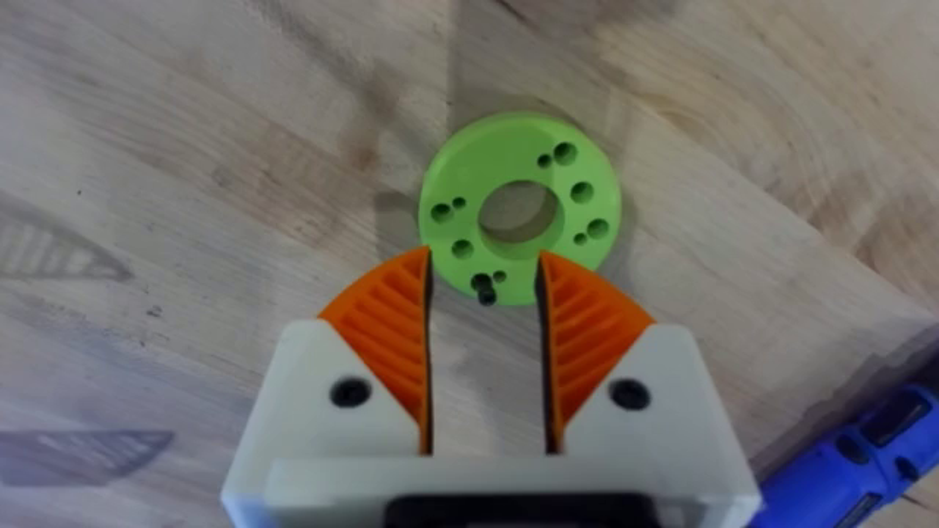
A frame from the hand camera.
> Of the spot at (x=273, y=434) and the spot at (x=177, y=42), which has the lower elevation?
spot at (x=177, y=42)
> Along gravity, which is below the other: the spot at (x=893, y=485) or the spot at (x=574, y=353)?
spot at (x=893, y=485)
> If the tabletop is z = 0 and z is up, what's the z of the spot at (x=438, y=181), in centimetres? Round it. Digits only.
2
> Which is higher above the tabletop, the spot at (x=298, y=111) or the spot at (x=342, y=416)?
spot at (x=342, y=416)
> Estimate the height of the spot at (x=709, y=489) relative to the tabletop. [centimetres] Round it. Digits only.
19
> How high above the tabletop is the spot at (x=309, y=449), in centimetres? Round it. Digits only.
18
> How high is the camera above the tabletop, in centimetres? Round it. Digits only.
24
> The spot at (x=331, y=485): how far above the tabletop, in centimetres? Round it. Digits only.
18
